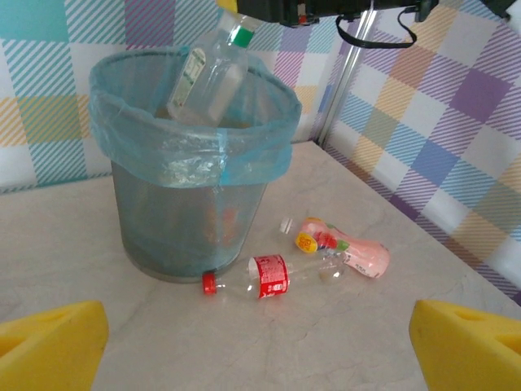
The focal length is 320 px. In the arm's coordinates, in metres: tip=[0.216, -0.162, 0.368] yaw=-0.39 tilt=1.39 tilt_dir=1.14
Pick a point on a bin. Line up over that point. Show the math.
Bin: at (190, 182)
Where the gripper would land: below the image
Offset right in the image ≈ -0.043 m
Offset up in the image ≈ 0.219 m
Image right, in the arm's axes = (cos(yaw), sin(yaw)) = (cos(-0.39), sin(-0.39)) = (0.925, -0.380)
Image up, in the arm's axes = (-sin(yaw), cos(yaw)) = (0.380, 0.925)
Move = offset right × image right + offset up × image up = -0.043 × (0.925, -0.380) + 0.219 × (0.380, 0.925) = (0.043, 0.219) m
Target = tip + move = (0.216, -0.162) + (0.043, 0.219) = (0.259, 0.057) m
Distance to move = √(0.043² + 0.219²) = 0.223 m
Lined up already (within 0.02 m)? 0.223 ≥ 0.02, so no
